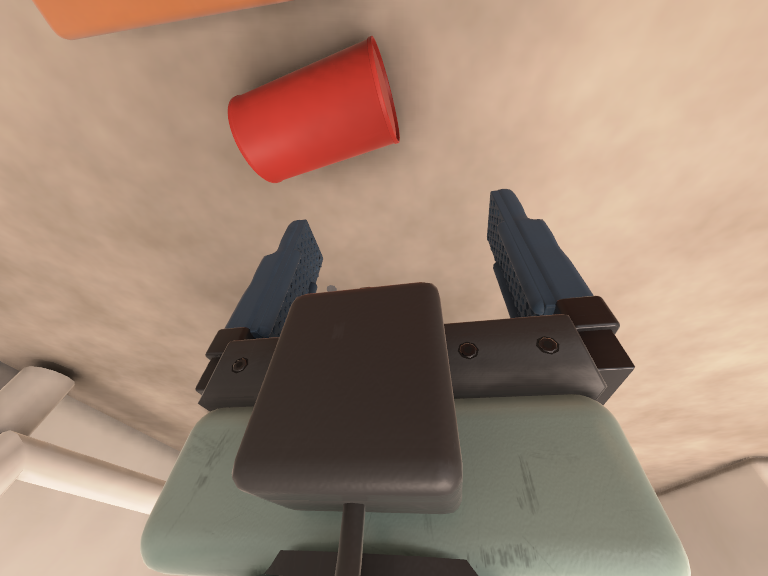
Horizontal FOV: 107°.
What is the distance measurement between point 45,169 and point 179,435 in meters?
0.993

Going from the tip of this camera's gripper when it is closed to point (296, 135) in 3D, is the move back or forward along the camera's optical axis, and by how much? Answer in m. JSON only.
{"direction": "forward", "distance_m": 0.059}

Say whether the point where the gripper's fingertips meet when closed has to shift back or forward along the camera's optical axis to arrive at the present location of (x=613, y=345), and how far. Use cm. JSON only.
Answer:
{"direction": "back", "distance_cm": 8.2}

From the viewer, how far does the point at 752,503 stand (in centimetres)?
80.3

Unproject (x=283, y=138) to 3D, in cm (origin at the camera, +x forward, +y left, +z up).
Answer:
(21.6, 7.7, 11.4)

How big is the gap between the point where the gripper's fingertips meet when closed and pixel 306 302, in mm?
106

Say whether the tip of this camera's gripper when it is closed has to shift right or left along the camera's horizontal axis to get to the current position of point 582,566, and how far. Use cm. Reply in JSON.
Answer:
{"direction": "right", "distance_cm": 2.1}

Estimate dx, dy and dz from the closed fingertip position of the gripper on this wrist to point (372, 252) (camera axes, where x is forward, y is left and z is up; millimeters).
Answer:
(221, 23, 14)

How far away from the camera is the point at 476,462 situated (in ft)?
0.167

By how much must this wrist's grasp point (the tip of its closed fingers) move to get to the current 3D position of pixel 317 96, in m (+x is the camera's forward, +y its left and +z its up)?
(0.045, 0.055, 0.103)

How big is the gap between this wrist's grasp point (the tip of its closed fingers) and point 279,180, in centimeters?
16.1

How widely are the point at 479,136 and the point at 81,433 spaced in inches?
49.07

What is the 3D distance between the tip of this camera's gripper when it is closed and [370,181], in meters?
0.175

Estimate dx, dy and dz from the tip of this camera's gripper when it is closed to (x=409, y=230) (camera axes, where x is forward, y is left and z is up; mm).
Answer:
(194, -24, 38)

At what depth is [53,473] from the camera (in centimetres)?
56.9

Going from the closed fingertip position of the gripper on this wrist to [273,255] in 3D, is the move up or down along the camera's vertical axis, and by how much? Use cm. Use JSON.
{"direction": "down", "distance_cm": 1.8}

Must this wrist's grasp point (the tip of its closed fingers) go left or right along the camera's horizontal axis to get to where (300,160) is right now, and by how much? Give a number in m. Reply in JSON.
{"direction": "left", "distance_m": 0.076}

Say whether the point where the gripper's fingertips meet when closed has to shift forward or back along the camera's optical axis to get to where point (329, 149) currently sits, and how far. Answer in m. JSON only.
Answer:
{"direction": "forward", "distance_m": 0.069}

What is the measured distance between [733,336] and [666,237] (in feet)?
0.944

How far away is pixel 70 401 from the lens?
795 mm
